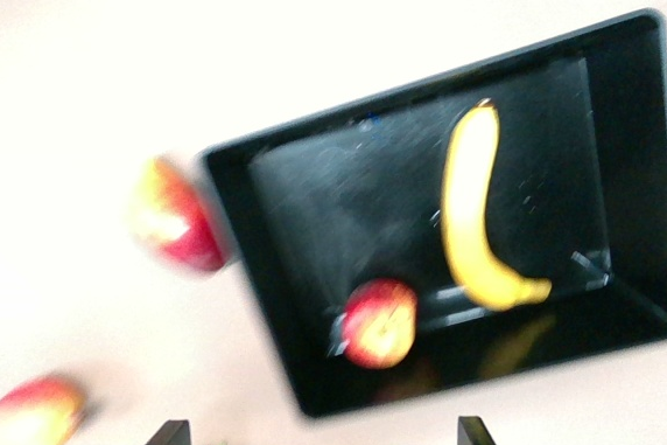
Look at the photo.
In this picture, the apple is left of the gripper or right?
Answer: right
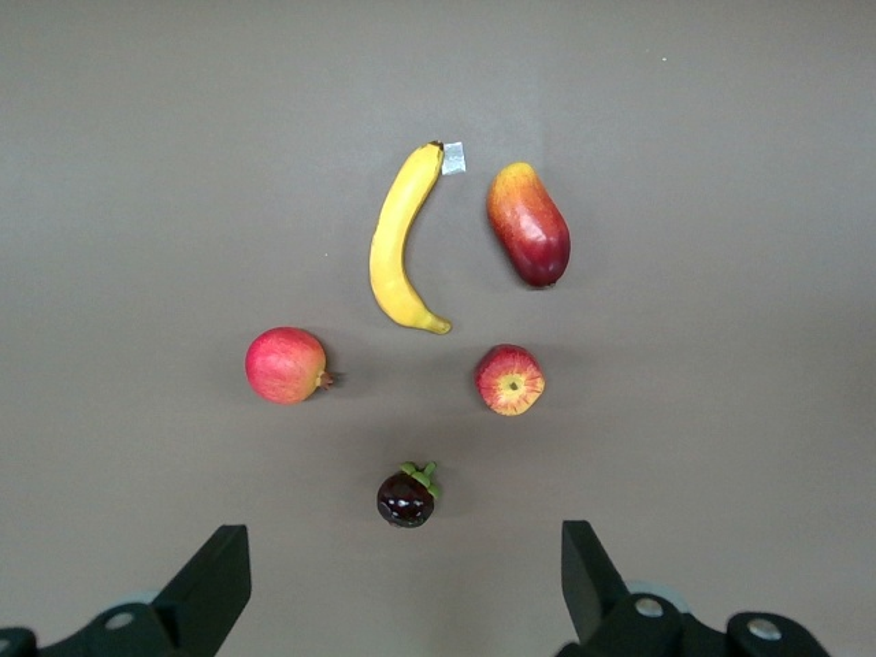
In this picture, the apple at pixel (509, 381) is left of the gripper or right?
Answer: right
